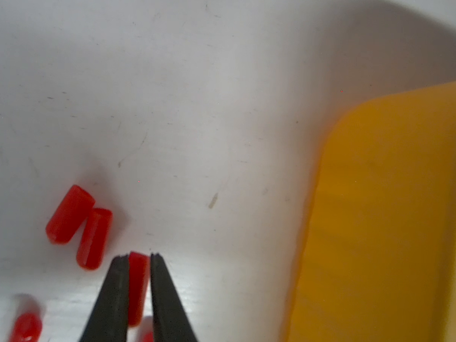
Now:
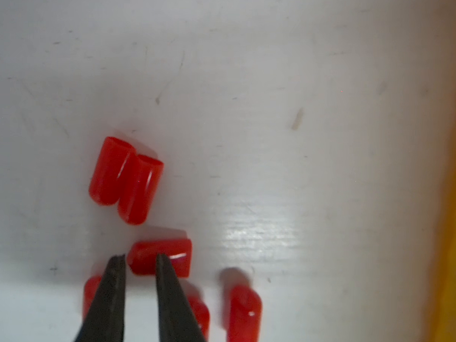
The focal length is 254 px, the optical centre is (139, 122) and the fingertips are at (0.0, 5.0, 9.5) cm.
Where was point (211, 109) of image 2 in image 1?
[157, 180]
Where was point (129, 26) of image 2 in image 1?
[110, 103]
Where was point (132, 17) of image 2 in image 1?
[114, 96]
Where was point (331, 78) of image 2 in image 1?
[237, 177]
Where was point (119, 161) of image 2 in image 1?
[79, 207]
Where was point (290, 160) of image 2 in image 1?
[204, 231]
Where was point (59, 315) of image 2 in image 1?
out of view
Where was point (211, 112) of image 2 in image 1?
[157, 182]
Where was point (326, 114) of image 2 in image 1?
[231, 201]
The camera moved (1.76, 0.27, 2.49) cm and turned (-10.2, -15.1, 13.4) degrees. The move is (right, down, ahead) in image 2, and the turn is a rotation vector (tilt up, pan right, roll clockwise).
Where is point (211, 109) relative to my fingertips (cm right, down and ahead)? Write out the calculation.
Same point in image 1: (157, 180)
Lens distortion: small
With the camera's turn undone = (157, 180) rotated by (10.2, 15.1, -13.4) degrees = (234, 122)
Disparity in x = 234 − 211 = 23 px
Pixels from centre = 234 − 139 = 95 px
Depth = (focal length × move right − pixels from centre × move ahead) ÷ disparity = (254 × 1.76 − 95 × 2.49) ÷ 23 = (447.04 − 236.55) ÷ 23 = 210.49 ÷ 23 = 9.2 cm
Right of the camera = (x − centre x) × depth ÷ focal length = (211 − 139) × 9.2 ÷ 254 = 2.6 cm
Down from the camera = (y − centre y) × depth ÷ focal length = (109 − 122) × 9.2 ÷ 254 = -0.5 cm
Offset = (right, down, depth) − fingertips = (2.6, -0.5, 9.2) − (0.0, 5.0, 9.5) = (2.6, -5.5, -0.3) cm
Would the fingertips close on that exact spot? no
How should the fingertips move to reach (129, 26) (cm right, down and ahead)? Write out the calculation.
Same point in image 1: (110, 103)
Lens distortion: small
With the camera's turn undone = (110, 103) rotated by (10.2, 15.1, -13.4) degrees = (168, 56)
Disparity in x = 168 − 129 = 39 px
Pixels from centre = 168 − 139 = 29 px
Depth = (focal length × move right − pixels from centre × move ahead) ÷ disparity = (254 × 1.76 − 29 × 2.49) ÷ 39 = (447.04 − 72.21) ÷ 39 = 374.83 ÷ 39 = 9.6 cm
Right of the camera ≈ -0.4 cm
Down from the camera ≈ -3.4 cm
Offset = (right, down, depth) − fingertips = (-0.4, -3.4, 9.6) − (0.0, 5.0, 9.5) = (-0.4, -8.4, 0.1) cm
Would the fingertips close on that exact spot? no
